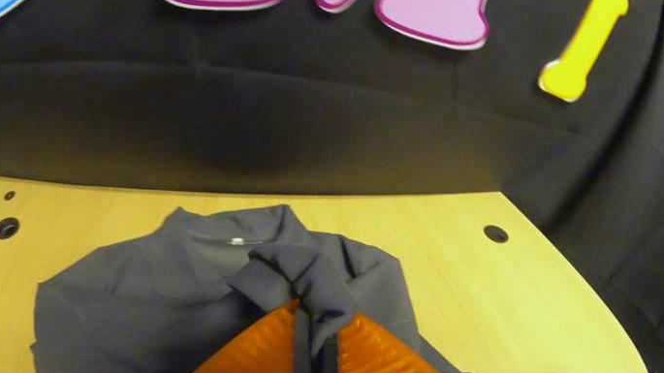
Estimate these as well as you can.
Distance from camera: which is greater, the shirt at <154, 306> or pixel <438, 77>?

Pixel <438, 77>

Could you work out the distance between pixel <517, 262> and the shirt at <154, 306>? A rough figure will do.

547 millimeters

Guess how far pixel <436, 180> is from the lens. A rough figure will do.

538 millimeters

is pixel <124, 245> closer than 200 millimeters to the camera
Reply YES or NO.

NO

Give an estimate of the distance between pixel <332, 97> and pixel <436, 180>. A rough figure will do.

290 millimeters

